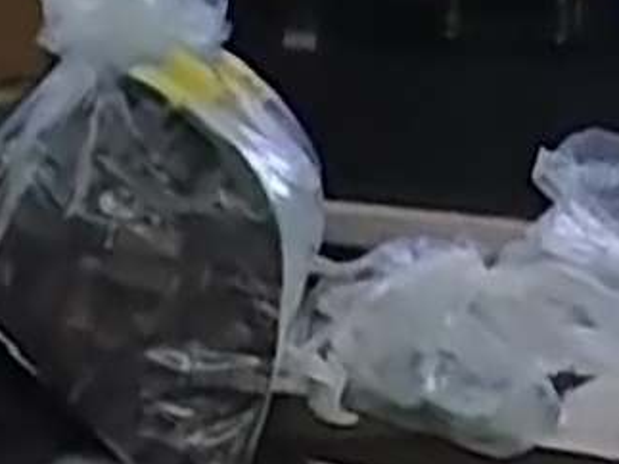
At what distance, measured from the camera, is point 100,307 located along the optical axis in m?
0.538

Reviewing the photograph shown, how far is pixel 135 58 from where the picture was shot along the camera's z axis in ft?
1.879

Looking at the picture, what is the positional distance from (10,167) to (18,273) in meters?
0.040

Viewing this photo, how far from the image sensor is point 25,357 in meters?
0.570

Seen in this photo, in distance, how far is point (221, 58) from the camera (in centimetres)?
59.2

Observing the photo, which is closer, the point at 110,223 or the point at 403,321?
the point at 110,223

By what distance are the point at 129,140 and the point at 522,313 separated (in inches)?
6.41

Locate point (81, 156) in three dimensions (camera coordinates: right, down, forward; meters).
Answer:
(-0.082, -0.027, 0.554)

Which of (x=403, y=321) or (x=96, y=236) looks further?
(x=403, y=321)

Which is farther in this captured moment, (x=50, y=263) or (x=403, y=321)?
(x=403, y=321)

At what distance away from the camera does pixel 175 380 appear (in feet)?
1.759

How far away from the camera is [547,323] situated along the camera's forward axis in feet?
1.909

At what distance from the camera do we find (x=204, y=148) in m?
0.555

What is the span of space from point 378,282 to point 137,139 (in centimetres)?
11.6

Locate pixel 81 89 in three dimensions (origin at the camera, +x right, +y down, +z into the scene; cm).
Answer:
(-8.6, -5.4, 58.1)

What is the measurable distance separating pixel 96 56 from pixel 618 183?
0.202m

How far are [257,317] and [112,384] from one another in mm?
59

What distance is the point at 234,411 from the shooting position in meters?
0.532

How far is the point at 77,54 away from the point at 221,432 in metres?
0.154

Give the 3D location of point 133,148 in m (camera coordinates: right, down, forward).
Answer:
(-0.065, -0.031, 0.564)

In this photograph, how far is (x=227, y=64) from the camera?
592 millimetres
